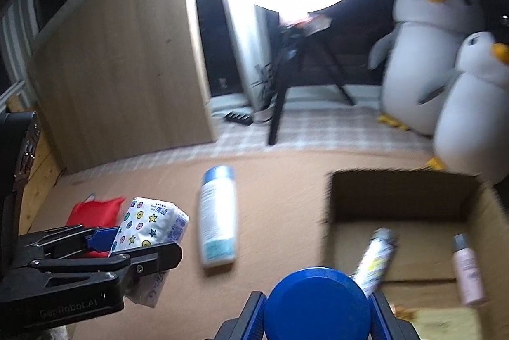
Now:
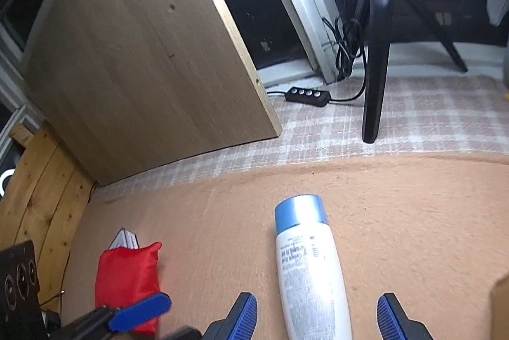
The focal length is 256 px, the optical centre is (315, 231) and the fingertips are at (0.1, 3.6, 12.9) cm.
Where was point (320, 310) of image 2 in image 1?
[220, 219]
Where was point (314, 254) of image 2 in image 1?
[221, 192]
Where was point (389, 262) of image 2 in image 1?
[267, 203]
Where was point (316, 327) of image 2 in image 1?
[216, 227]
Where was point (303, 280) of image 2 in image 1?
[212, 204]
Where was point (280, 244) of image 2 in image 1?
[203, 189]
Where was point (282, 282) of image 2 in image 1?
[200, 210]
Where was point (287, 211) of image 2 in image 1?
[211, 173]
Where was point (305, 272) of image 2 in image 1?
[214, 200]
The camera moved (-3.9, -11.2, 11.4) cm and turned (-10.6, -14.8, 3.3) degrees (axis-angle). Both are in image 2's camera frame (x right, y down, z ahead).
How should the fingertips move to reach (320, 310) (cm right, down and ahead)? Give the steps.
Match in image 1: (220, 219)
Lens distortion: small
With the camera's turn undone = (220, 219) rotated by (10.6, 14.8, -3.3) degrees = (287, 176)
Parallax in y = 176 - 310 = -134 px
Pixels from centre = 176 - 231 = -55 px
Depth = (focal length × move down - pixels from centre × move ahead) / parallax = (256 × (-11.2) - (-55) × 11.4) / (-134) = (-2867.2 - (-627)) / (-134) = -2240.2 / (-134) = 16.7 cm
Right of the camera ≈ 0.3 cm
Down from the camera ≈ 5.4 cm
From the fingertips = (right, down, depth) - fingertips = (0.3, 5.4, 16.7) - (0.1, 3.6, 12.9) = (0.2, 1.8, 3.8) cm
Would closing now pinch that exact spot? no
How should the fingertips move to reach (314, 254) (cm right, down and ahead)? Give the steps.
Match in image 1: (221, 192)
Lens distortion: small
With the camera's turn undone = (221, 192) rotated by (10.6, 14.8, -3.3) degrees = (285, 149)
Parallax in y = 149 - 254 = -105 px
Pixels from centre = 149 - 231 = -82 px
Depth = (focal length × move down - pixels from centre × move ahead) / parallax = (256 × (-11.2) - (-82) × 11.4) / (-105) = (-2867.2 - (-934.8)) / (-105) = -1932.4 / (-105) = 18.4 cm
Right of the camera = (x - centre x) × depth / focal length = (314 - 315) × 18.4 / 256 = -0.1 cm
Down from the camera = (y - centre y) × depth / focal length = (254 - 231) × 18.4 / 256 = 1.7 cm
From the fingertips = (right, down, depth) - fingertips = (-0.1, 1.7, 18.4) - (0.1, 3.6, 12.9) = (-0.2, -1.9, 5.5) cm
Would closing now pinch that exact spot? no
